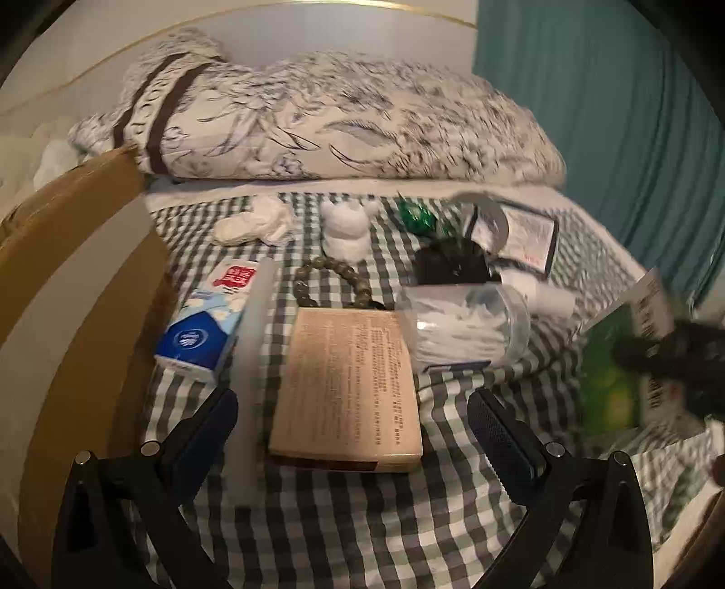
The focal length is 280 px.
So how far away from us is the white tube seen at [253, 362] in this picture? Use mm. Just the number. 187
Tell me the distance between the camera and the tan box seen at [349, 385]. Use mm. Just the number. 145
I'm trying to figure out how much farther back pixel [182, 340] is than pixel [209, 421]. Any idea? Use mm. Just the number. 93
